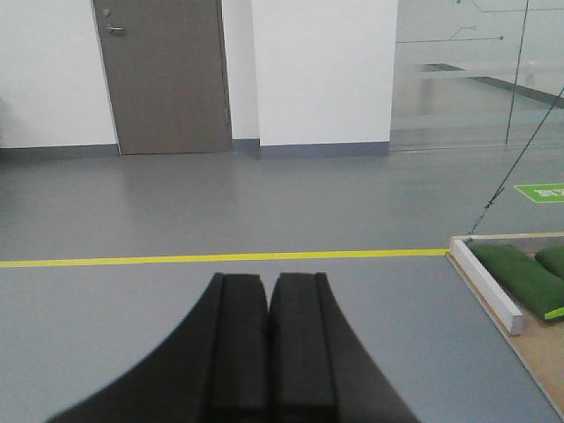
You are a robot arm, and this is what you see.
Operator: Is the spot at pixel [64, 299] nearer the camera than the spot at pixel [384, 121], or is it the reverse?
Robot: the spot at pixel [64, 299]
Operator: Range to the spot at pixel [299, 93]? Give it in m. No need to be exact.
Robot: approx. 3.1 metres
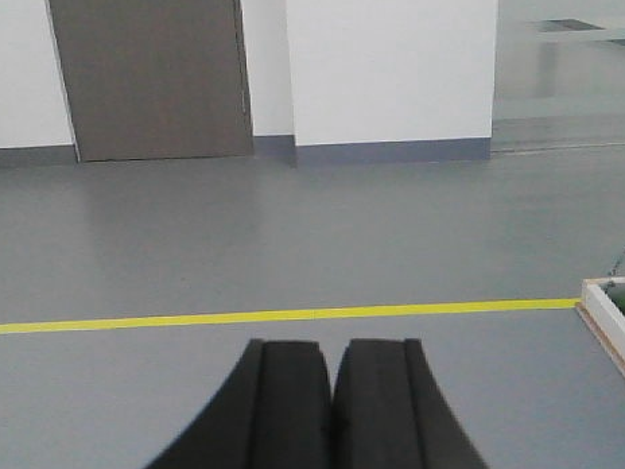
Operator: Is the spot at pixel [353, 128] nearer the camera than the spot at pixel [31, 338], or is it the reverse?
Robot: the spot at pixel [31, 338]
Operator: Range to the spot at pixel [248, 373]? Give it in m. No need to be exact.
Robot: approx. 0.1 metres
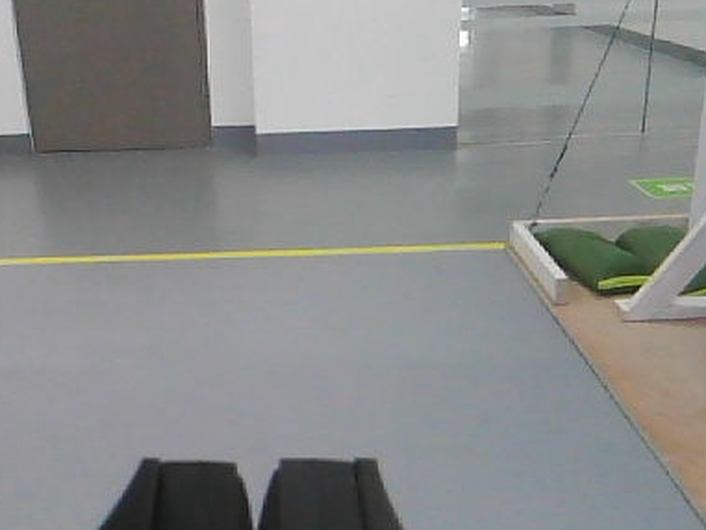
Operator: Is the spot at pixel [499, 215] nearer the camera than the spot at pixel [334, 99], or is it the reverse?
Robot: the spot at pixel [499, 215]
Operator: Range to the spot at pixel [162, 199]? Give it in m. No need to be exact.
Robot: approx. 3.7 metres
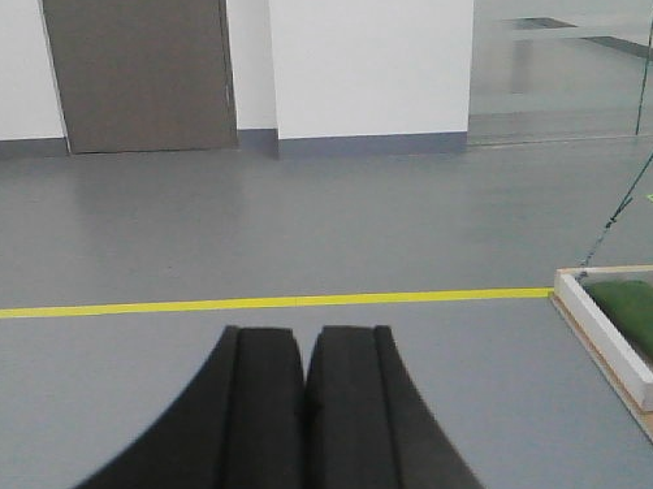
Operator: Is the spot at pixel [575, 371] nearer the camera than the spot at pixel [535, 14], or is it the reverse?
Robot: the spot at pixel [575, 371]
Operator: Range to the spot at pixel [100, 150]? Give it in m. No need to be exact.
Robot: approx. 3.5 metres
